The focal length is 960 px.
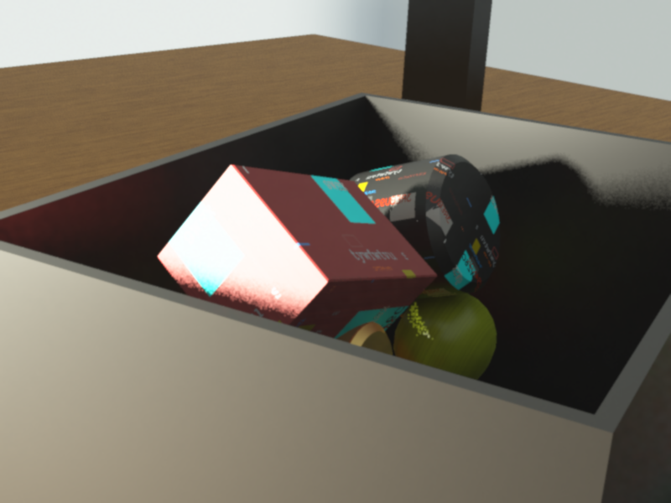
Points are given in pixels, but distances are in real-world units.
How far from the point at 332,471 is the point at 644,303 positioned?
39.9 cm

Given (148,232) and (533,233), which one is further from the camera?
(533,233)

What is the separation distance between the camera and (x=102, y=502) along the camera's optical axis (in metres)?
0.427

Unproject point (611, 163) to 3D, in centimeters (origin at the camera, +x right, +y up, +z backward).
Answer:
(19.1, 6.1, -66.8)

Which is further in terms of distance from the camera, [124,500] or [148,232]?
[148,232]

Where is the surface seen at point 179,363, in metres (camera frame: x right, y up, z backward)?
(-0.061, -0.044, -0.378)

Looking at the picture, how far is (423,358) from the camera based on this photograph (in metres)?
0.628

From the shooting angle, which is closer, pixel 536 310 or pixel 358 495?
pixel 358 495

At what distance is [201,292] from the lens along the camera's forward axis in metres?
0.468

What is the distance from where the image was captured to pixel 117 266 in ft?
1.736

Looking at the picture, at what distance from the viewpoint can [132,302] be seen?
38.1cm

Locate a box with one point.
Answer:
(296, 252)

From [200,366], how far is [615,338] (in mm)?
419

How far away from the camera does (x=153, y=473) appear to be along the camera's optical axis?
40.4cm

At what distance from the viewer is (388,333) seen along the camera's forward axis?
0.801 m

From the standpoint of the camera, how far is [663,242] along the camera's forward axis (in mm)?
666

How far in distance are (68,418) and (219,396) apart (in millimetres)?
89

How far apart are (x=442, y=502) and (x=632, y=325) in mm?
402
